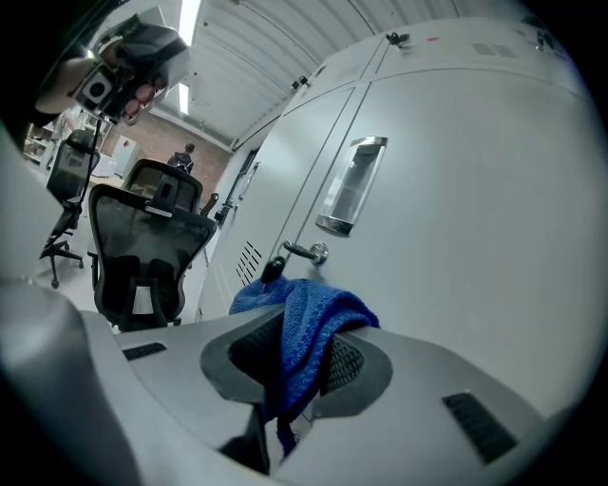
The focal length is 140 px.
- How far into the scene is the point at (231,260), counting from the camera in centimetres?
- Approximately 27.0 cm
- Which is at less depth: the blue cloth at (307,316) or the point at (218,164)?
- The blue cloth at (307,316)
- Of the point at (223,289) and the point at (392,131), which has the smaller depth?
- The point at (392,131)
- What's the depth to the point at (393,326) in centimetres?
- Approximately 7.4 cm
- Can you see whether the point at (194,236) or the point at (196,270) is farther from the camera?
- The point at (196,270)
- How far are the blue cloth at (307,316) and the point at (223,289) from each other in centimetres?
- Approximately 25.0 cm
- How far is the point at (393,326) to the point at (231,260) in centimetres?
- Approximately 28.1 cm
